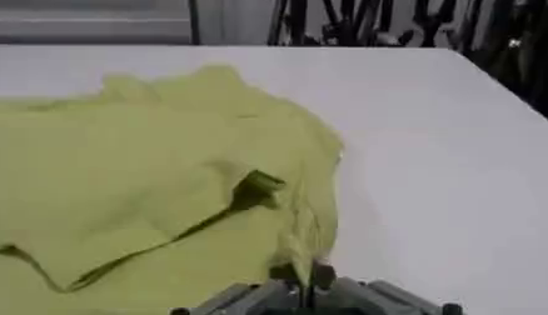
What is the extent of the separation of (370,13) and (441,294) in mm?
1105

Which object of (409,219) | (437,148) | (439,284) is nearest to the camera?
(439,284)

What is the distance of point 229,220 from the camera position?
288 millimetres

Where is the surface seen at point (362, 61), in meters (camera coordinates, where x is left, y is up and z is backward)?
(-0.127, 0.136, -0.591)

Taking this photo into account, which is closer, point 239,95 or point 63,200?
point 63,200

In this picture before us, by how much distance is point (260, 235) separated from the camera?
0.275 meters

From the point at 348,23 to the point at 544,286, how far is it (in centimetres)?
106.2

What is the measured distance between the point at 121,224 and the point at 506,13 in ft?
4.016

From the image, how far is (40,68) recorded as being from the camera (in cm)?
56.9

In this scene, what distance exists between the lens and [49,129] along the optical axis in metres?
0.394

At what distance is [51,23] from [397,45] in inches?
38.38

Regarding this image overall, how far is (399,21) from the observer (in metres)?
1.297

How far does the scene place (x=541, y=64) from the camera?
47.72 inches

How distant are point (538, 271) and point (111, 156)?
1.091 feet

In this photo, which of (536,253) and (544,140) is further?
(544,140)

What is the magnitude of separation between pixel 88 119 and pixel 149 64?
0.202 metres

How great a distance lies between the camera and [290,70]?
0.563m

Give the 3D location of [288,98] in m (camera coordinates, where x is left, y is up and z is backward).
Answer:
(-0.018, 0.069, -0.487)

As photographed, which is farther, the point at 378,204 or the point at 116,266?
the point at 378,204

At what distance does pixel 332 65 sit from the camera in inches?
22.68

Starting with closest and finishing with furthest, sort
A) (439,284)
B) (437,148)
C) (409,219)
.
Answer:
(439,284)
(409,219)
(437,148)

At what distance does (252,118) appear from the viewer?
397 millimetres

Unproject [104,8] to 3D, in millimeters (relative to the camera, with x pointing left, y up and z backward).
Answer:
(472, 415, -1181)
